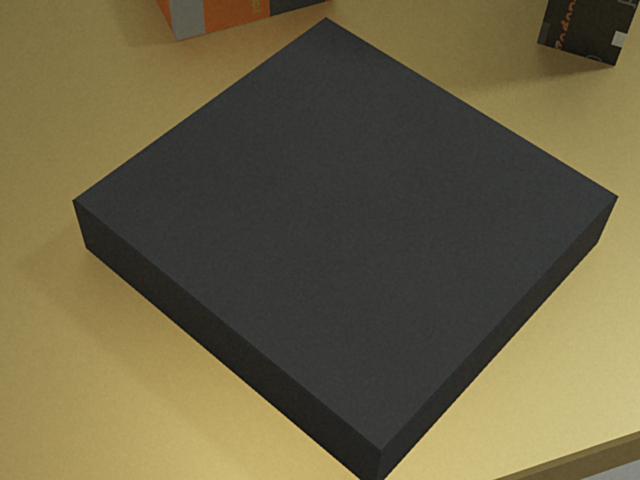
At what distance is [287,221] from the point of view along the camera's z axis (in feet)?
1.18

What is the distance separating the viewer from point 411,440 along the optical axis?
0.33 m

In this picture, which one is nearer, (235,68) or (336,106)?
(336,106)

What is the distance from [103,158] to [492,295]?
0.608 ft

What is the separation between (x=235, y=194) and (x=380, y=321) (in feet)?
0.26

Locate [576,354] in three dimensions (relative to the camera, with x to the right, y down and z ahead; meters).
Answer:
(0.100, 0.044, 0.368)

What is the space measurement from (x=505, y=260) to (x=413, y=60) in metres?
0.15

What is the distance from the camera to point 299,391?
0.32 m

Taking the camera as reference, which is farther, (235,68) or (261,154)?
(235,68)

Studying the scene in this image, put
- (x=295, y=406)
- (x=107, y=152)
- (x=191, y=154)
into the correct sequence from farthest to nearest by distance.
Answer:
(x=107, y=152), (x=191, y=154), (x=295, y=406)

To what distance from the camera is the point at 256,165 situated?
37.7 cm

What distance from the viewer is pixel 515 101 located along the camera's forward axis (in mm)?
449

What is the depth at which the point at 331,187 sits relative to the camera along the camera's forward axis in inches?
14.63

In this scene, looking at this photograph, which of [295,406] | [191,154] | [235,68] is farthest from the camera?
[235,68]

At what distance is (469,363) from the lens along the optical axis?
333 mm

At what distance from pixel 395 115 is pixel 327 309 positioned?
0.10 metres

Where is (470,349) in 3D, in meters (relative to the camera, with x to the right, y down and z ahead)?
(0.052, 0.038, 0.330)

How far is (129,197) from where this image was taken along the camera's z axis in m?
0.37

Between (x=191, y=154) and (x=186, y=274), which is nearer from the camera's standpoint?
(x=186, y=274)

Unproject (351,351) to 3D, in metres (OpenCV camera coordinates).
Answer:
(0.011, 0.039, 0.328)

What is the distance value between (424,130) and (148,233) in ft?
0.40

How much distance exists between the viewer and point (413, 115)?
0.40 metres

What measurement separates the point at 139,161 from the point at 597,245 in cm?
19.3
